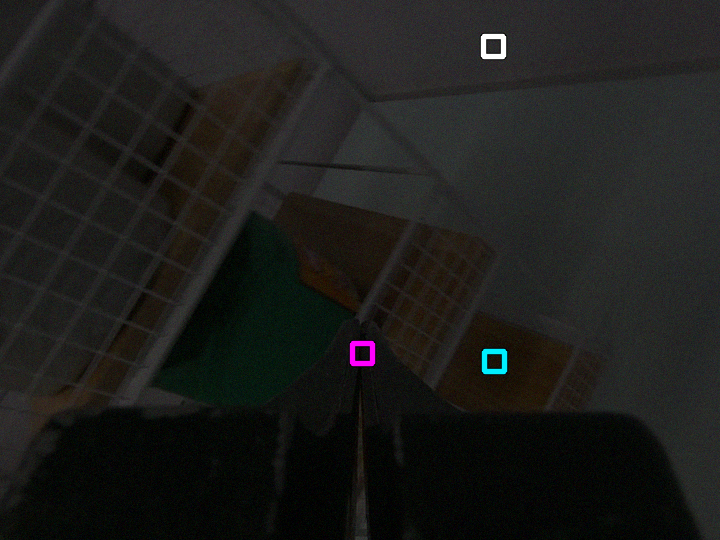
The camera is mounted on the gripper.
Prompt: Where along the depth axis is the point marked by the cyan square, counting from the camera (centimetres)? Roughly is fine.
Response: 51 centimetres, roughly.

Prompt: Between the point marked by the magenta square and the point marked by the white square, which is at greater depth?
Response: The point marked by the white square is the more distant one.

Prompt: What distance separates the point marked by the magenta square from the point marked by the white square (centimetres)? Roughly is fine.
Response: About 70 centimetres.

